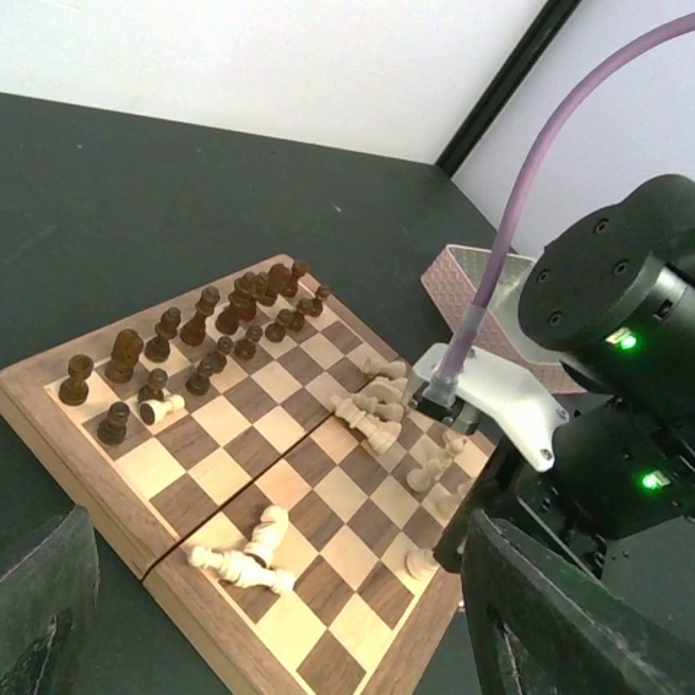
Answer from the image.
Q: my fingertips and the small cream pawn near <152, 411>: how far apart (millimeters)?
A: 253 millimeters
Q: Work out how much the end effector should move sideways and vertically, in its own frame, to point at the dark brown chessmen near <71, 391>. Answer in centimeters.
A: left 12.3 centimeters, then down 9.1 centimeters
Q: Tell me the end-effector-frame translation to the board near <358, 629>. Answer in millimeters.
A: right 42 millimeters, then down 207 millimeters, then forward 148 millimeters
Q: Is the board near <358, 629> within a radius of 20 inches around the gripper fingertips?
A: yep
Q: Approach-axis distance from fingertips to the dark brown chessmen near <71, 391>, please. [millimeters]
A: 212 millimeters
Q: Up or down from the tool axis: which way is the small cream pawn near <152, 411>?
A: down
